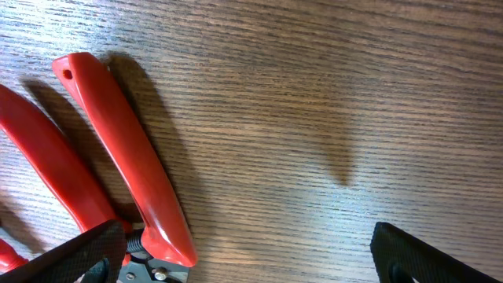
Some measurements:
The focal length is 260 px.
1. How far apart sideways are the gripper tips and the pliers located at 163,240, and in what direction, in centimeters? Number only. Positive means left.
3.6
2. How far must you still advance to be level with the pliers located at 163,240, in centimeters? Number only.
0.8
